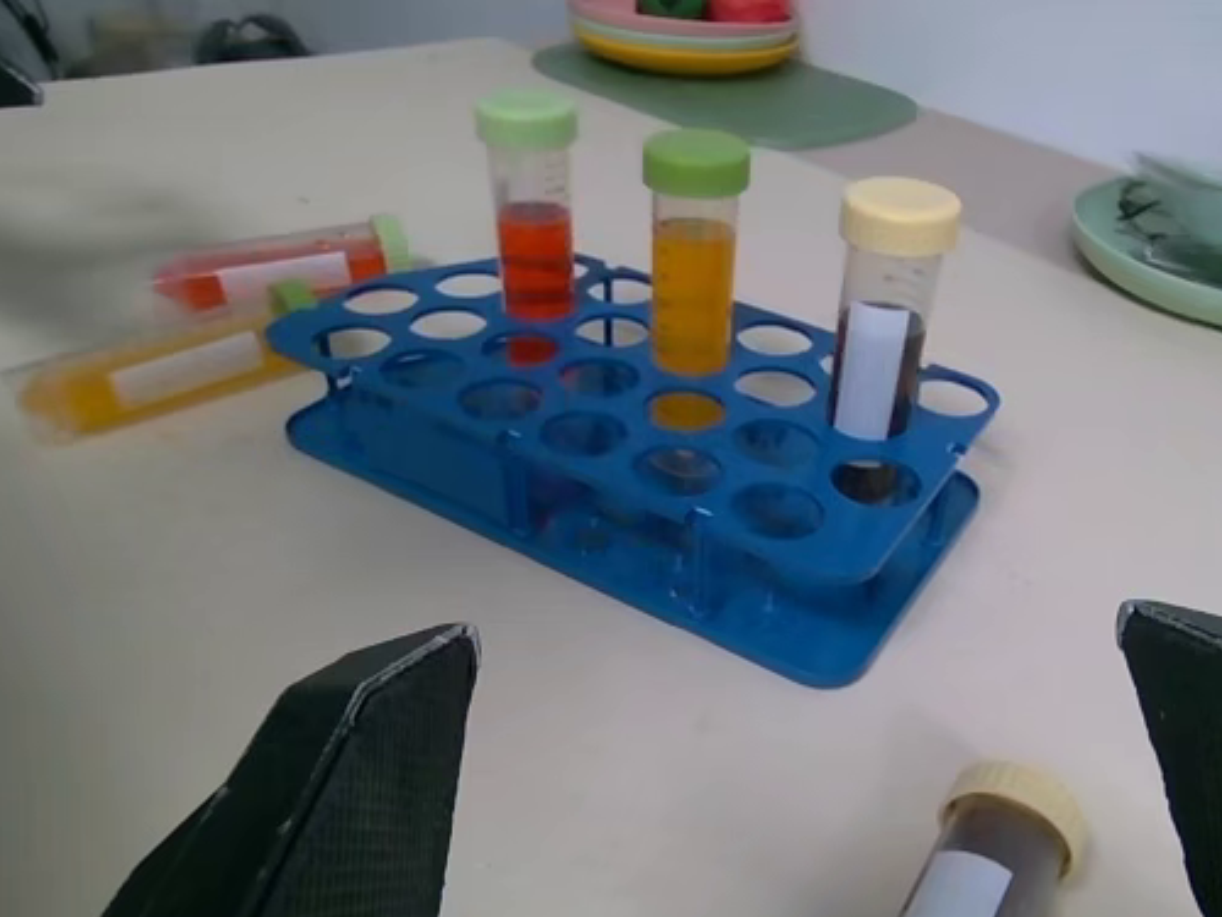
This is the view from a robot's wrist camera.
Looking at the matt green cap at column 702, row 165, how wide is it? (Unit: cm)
3.4

